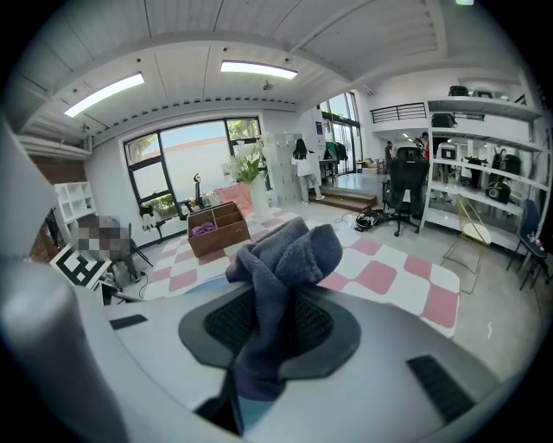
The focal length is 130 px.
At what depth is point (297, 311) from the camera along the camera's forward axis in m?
0.081

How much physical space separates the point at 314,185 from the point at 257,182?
120.89 inches

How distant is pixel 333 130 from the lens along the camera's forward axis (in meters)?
4.019

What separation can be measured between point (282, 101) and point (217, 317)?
4.371m

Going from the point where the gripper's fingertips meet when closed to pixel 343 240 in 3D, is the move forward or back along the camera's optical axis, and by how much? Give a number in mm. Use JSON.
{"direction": "forward", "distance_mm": 230}

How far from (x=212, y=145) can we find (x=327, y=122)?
3885 mm

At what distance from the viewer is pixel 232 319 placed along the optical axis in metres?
0.066

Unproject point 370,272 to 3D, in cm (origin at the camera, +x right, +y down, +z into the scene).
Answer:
(19.4, 10.8, 22.0)

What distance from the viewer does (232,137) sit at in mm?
2973

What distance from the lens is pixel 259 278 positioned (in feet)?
0.269

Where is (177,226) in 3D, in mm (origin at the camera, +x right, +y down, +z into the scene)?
(-2311, 182, 2706)

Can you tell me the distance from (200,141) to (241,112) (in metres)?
1.242

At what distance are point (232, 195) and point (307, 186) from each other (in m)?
1.939

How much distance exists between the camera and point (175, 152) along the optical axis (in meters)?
2.447

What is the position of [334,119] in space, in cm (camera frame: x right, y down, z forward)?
(225.6, -368.9, 394.4)

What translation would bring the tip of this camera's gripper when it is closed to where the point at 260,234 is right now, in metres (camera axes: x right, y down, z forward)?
(-0.043, 0.002, 0.359)

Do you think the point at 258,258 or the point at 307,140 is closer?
the point at 258,258

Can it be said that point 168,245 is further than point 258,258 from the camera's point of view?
Yes

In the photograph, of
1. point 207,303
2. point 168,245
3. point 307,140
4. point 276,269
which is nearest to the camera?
point 207,303

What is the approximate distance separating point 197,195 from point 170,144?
60.91 inches

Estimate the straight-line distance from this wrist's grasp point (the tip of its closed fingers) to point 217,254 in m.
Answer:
0.327

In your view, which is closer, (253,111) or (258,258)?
(258,258)

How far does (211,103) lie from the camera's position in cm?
222.1

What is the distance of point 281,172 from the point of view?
3081mm

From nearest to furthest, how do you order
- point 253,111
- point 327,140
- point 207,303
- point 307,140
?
1. point 207,303
2. point 253,111
3. point 307,140
4. point 327,140

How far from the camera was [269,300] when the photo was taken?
0.267 ft

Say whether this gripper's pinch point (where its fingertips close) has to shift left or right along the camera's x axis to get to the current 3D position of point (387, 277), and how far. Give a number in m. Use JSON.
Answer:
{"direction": "right", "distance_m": 0.227}
